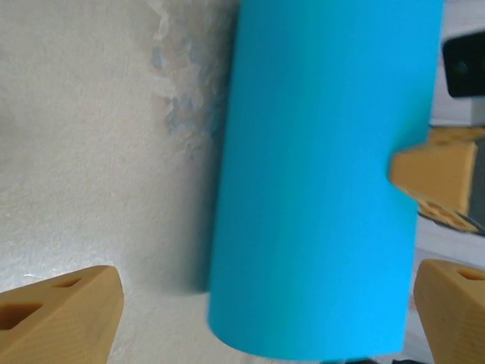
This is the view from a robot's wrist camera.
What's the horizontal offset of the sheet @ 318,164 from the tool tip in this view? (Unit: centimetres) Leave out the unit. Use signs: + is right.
2.6
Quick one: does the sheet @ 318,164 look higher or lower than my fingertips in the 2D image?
higher
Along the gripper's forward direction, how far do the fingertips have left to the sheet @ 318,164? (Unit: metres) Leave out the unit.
0.078
